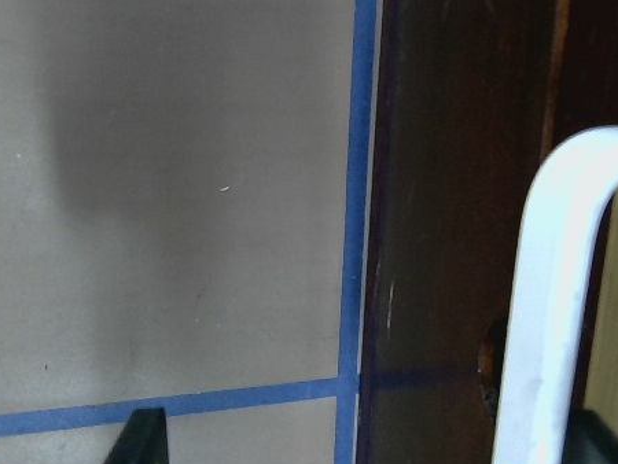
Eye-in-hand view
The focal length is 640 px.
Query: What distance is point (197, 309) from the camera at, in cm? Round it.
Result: 29 cm
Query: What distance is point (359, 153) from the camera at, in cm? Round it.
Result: 29 cm
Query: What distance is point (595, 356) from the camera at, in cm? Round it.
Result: 16 cm
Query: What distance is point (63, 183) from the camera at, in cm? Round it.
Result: 26 cm
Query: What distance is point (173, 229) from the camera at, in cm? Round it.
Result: 27 cm
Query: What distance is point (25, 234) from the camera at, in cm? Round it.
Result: 26 cm
